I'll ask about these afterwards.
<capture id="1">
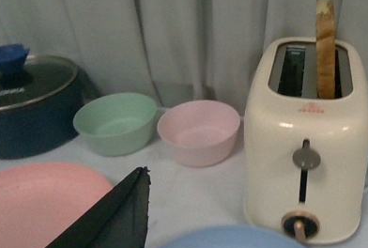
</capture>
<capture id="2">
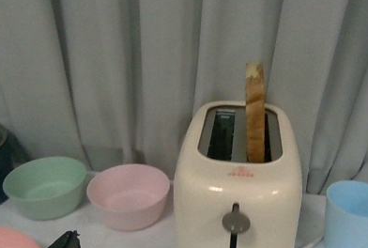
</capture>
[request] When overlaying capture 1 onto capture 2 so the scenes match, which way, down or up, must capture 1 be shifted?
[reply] down
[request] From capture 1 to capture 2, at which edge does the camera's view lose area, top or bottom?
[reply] bottom
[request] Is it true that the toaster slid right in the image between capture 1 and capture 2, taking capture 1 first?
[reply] no
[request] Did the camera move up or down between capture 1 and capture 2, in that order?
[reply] up
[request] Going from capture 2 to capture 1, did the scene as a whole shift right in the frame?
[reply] yes
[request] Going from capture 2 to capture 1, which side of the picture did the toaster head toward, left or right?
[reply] right
